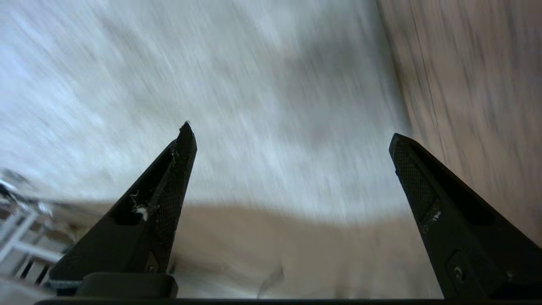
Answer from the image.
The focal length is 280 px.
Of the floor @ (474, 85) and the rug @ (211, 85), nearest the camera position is the floor.
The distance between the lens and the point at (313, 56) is 16.6 cm.
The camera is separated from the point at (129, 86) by 24.2 cm.
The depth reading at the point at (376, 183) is 25.9 cm.
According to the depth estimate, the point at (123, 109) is 27.8 cm from the camera.
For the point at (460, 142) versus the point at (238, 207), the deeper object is the point at (238, 207).
